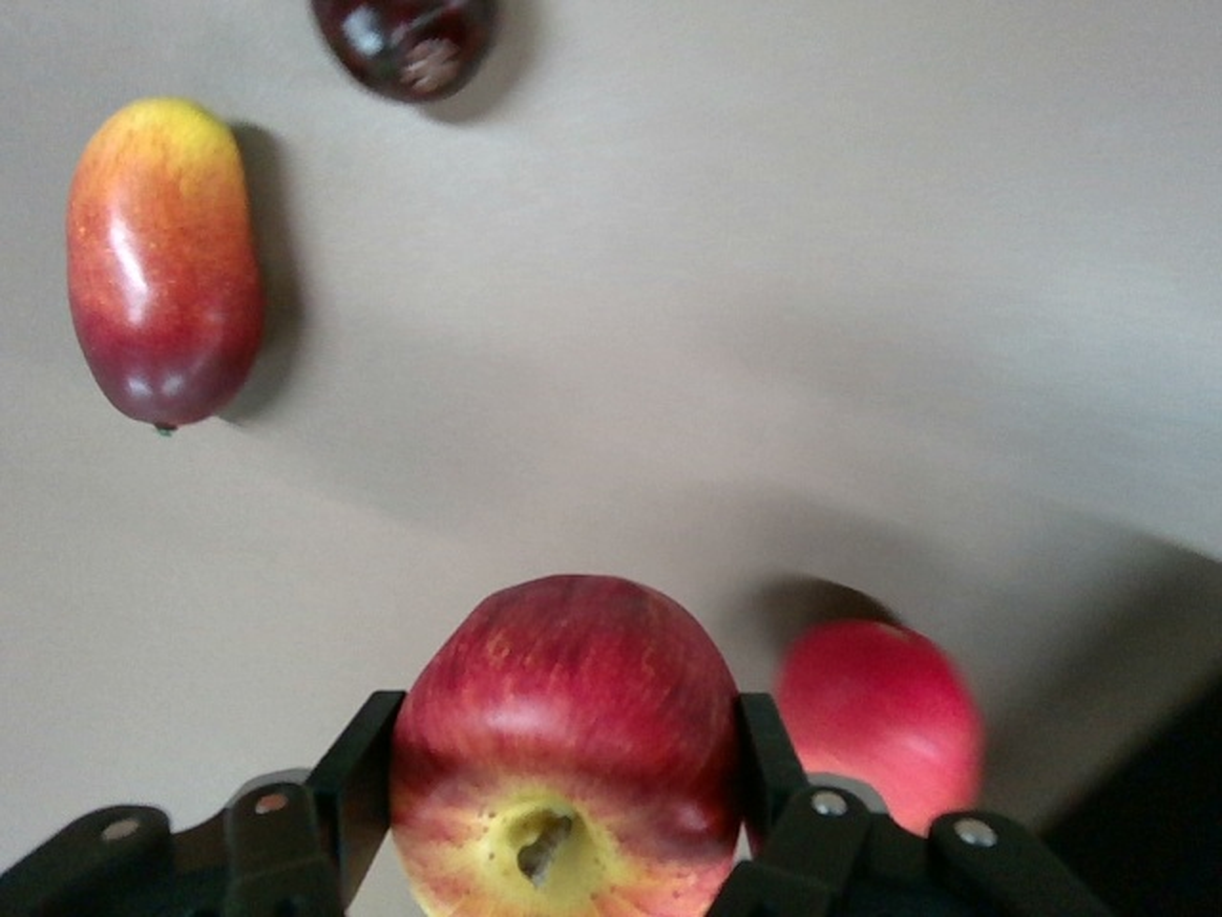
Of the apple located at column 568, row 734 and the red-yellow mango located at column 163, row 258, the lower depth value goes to the apple.
